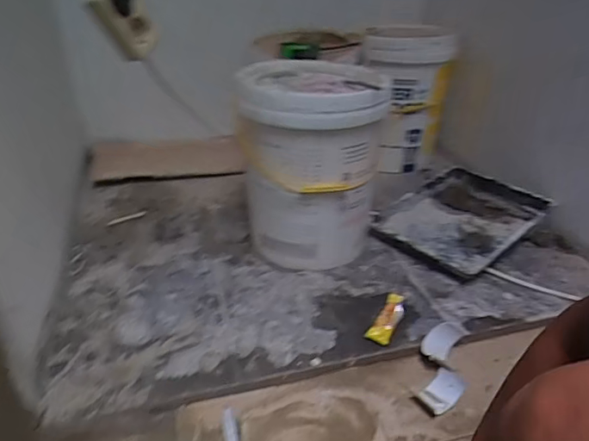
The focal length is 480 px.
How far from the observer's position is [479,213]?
48.24 inches

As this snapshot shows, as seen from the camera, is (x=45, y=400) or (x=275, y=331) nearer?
(x=45, y=400)

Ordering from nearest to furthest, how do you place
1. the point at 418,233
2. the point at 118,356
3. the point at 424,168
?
the point at 118,356 → the point at 418,233 → the point at 424,168

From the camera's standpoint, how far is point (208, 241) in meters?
1.110

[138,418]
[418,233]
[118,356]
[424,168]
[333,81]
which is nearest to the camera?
[138,418]

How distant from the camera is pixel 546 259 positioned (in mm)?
1062

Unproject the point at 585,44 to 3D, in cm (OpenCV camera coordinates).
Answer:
(65.0, -39.4, 107.8)

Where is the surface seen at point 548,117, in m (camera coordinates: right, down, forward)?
(0.684, -0.276, 1.296)

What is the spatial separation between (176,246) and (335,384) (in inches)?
19.03

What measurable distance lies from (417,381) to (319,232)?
33.9cm

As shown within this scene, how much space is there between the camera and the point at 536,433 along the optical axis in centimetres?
26.1

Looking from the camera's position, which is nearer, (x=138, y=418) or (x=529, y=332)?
(x=138, y=418)

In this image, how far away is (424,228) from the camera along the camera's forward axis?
1.132 meters

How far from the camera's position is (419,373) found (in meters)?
0.804

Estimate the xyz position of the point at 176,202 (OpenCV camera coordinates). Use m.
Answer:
(-0.298, -0.045, 1.224)

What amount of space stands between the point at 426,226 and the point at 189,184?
0.634 metres

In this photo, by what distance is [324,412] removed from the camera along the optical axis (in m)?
0.748

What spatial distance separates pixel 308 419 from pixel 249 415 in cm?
9.1

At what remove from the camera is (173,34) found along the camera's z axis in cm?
118.3

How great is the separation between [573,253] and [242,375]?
30.68 inches

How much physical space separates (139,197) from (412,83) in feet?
2.531

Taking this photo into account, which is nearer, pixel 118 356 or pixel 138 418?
pixel 138 418

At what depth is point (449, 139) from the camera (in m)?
1.451
